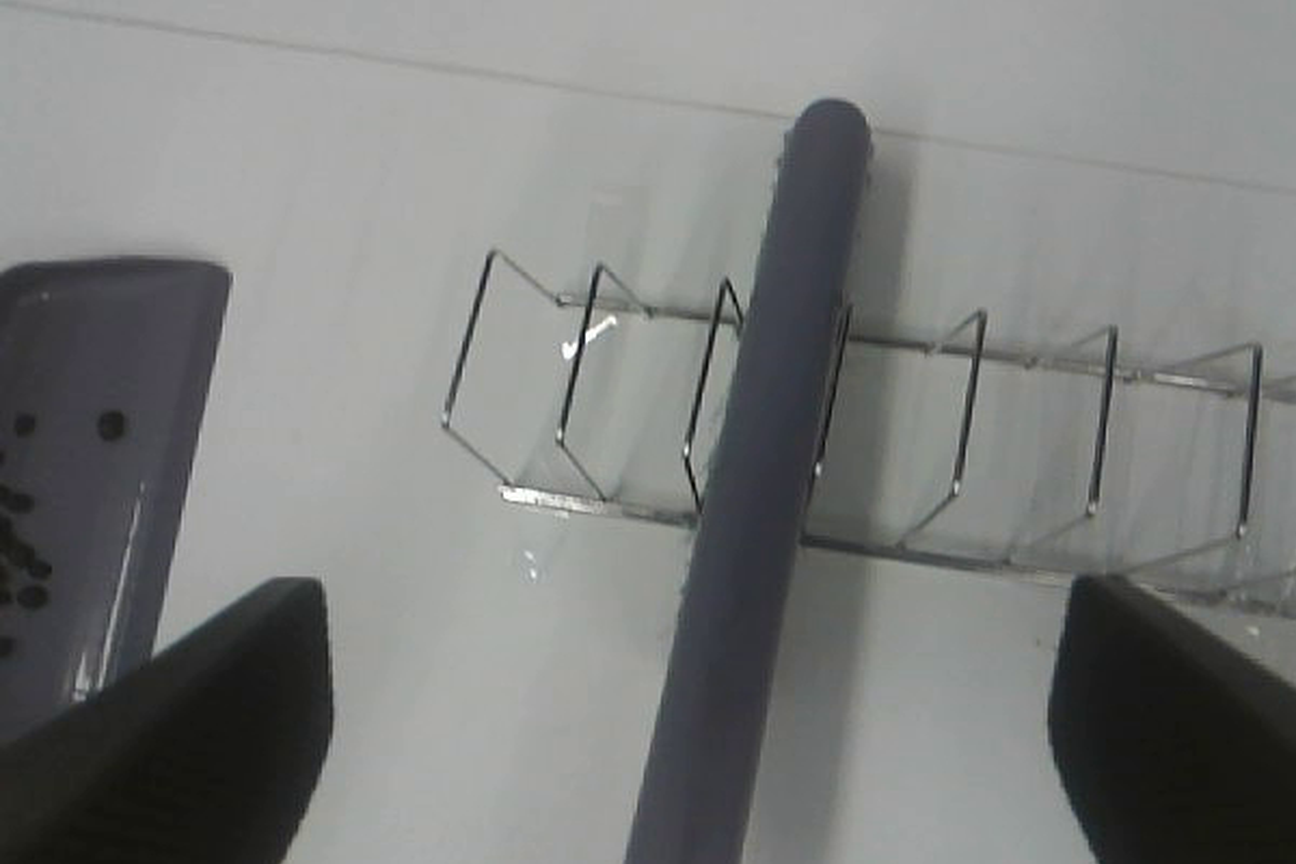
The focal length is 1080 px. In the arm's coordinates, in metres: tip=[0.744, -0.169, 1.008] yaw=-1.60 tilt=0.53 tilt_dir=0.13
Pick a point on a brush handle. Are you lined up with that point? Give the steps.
Brush handle: pixel (759, 543)
Spot straight below the gripper: (735, 588)
Offset right in the image ≈ 0.007 m
Offset up in the image ≈ 0.013 m
Image right, in the arm's axes = (cos(yaw), sin(yaw)) = (cos(-1.60), sin(-1.60)) = (-0.029, -1.000)
Image up, in the arm's axes = (-sin(yaw), cos(yaw)) = (1.000, -0.029)
Move = offset right × image right + offset up × image up = 0.007 × (-0.029, -1.000) + 0.013 × (1.000, -0.029) = (0.013, -0.007) m
New position = tip + move = (0.744, -0.169) + (0.013, -0.007) = (0.757, -0.176) m
Distance to move = √(0.013² + (-0.007)²) = 0.015 m
Lined up (within 0.02 m)? 0.015 < 0.02, so yes
